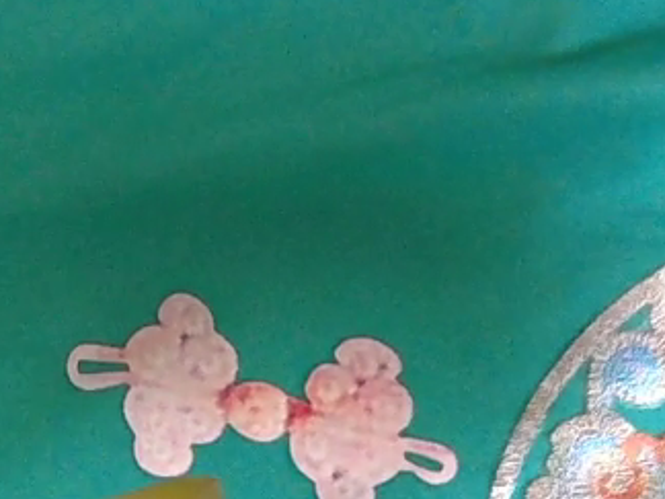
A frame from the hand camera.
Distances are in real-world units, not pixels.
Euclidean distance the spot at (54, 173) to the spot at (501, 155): 3.0 in
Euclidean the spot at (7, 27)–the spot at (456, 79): 3.0 in
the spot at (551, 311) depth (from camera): 5.0 in
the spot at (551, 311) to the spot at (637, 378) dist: 0.7 in
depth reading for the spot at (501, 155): 5.0 in
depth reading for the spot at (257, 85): 5.3 in
